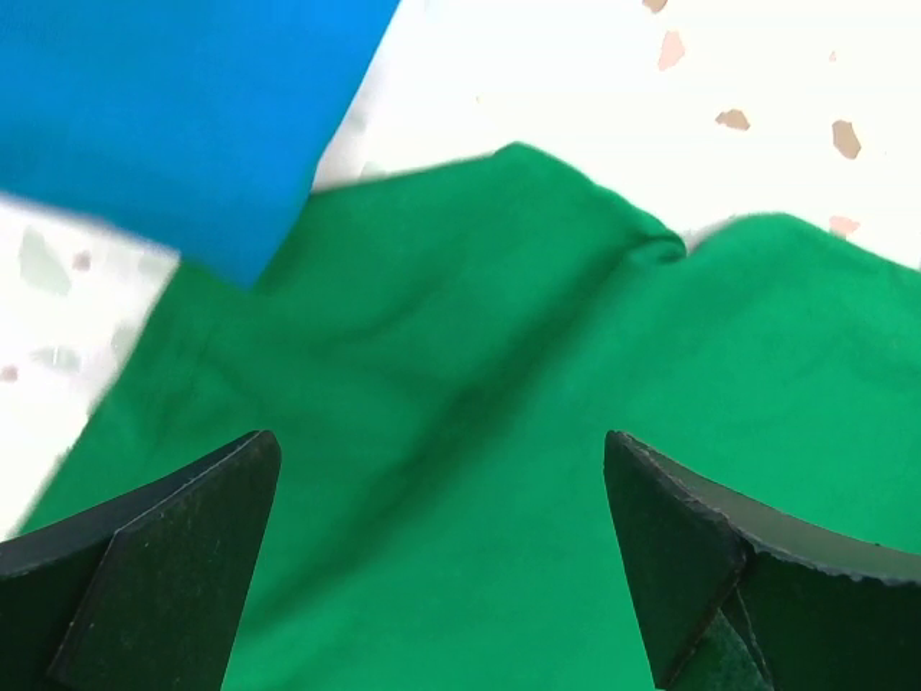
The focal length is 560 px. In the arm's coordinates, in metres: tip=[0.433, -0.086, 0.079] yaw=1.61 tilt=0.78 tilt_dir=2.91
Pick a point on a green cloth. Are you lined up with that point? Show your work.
Green cloth: at (442, 344)
Going straight down, the gripper lands at: (402, 399)
Offset right in the image ≈ 0.016 m
Offset up in the image ≈ 0.019 m
Image right, in the arm's axes = (cos(yaw), sin(yaw)) = (cos(1.61), sin(1.61)) = (-0.039, 0.999)
Image up, in the arm's axes = (-sin(yaw), cos(yaw)) = (-0.999, -0.039)
Move = offset right · image right + offset up · image up = 0.016 · (-0.039, 0.999) + 0.019 · (-0.999, -0.039) = (-0.020, 0.015) m
Target = tip + move = (0.433, -0.086) + (-0.020, 0.015) = (0.413, -0.071) m
Distance to move = √((-0.020)² + 0.015²) = 0.025 m
Lined up (within 0.02 m)? 0.025 ≥ 0.02, so no
